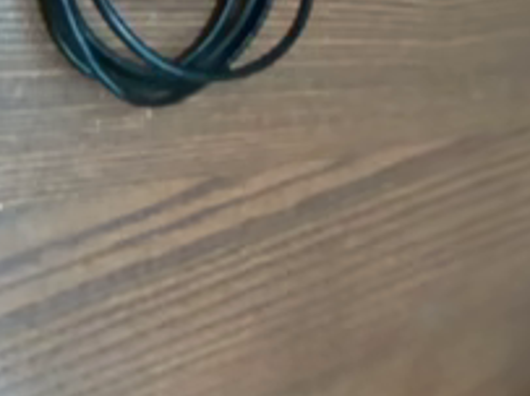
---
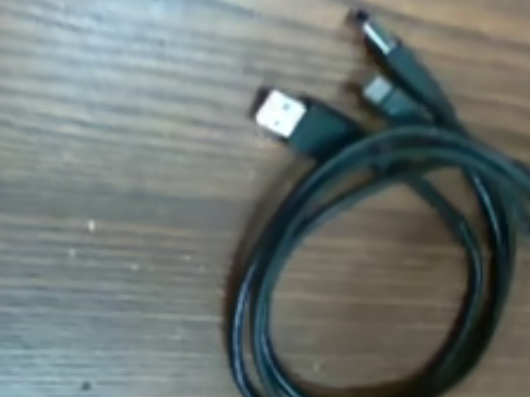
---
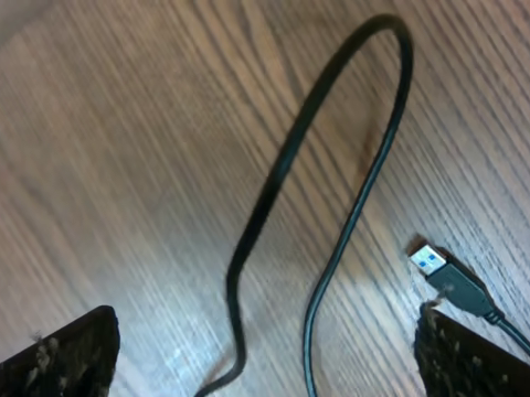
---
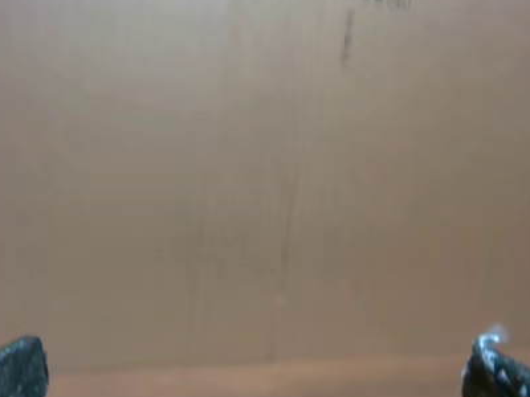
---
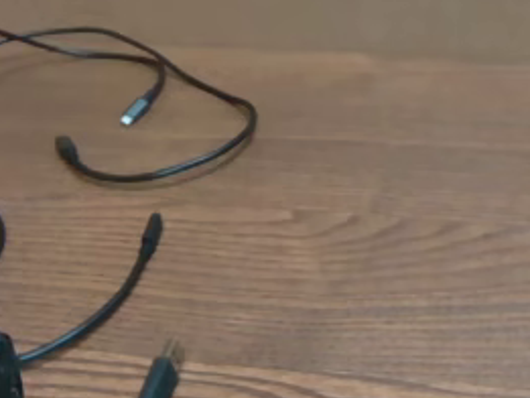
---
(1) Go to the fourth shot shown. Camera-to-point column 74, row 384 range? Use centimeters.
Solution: 57.7
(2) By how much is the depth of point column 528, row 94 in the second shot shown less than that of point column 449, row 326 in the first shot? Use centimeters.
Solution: 20.1
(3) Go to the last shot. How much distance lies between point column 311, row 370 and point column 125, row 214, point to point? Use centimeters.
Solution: 16.9
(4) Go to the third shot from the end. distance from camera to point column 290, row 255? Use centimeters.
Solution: 18.8
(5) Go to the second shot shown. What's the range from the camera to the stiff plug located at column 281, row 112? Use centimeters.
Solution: 24.5
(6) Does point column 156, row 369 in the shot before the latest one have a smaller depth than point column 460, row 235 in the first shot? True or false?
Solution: False.
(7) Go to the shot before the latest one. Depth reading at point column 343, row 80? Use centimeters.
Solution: 69.7
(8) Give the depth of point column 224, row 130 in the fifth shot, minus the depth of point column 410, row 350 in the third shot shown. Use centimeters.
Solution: 31.7
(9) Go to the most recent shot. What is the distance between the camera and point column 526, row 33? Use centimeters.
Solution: 56.3
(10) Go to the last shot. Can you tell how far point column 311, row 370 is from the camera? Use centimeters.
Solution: 30.9
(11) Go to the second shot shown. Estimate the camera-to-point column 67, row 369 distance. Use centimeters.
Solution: 24.6
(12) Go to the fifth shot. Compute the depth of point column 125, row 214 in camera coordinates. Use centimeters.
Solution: 42.1
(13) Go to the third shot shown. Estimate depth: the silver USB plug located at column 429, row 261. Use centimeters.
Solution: 17.2
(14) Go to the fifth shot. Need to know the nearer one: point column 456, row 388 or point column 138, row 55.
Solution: point column 456, row 388
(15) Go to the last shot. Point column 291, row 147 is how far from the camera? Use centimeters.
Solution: 47.2
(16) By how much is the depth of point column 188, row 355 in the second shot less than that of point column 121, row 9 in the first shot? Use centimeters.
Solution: 6.1
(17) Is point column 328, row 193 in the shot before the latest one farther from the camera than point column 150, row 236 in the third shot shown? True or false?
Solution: True.
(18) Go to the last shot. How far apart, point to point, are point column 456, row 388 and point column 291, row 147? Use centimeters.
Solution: 22.6
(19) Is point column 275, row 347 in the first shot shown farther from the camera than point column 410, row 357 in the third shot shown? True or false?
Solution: True.
